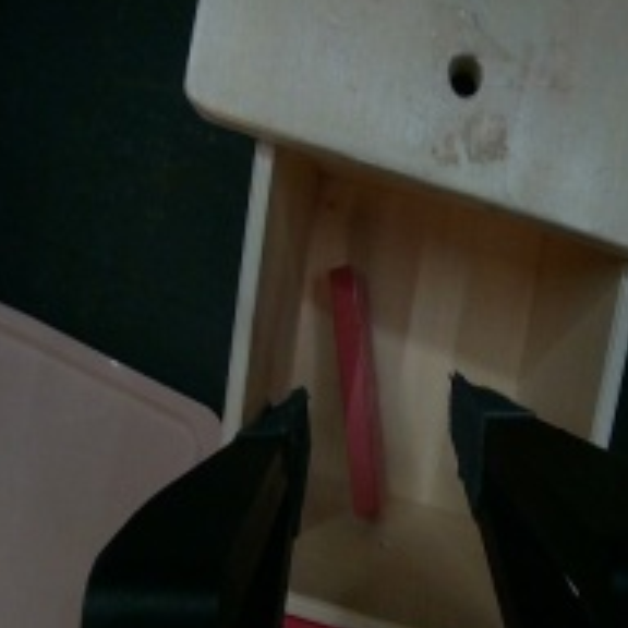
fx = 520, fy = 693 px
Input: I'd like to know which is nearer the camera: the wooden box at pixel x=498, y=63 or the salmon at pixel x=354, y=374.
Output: Looks like the wooden box.
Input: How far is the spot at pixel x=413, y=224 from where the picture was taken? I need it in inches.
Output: It's roughly 9.1 inches from the lens.
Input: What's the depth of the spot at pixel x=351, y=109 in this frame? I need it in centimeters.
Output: Estimated at 13.4 centimeters.
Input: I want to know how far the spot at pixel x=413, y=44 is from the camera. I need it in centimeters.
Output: Its depth is about 13.2 centimeters.
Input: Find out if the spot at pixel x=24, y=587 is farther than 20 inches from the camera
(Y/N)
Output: N
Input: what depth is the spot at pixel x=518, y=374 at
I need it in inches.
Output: 8.7 inches or so.
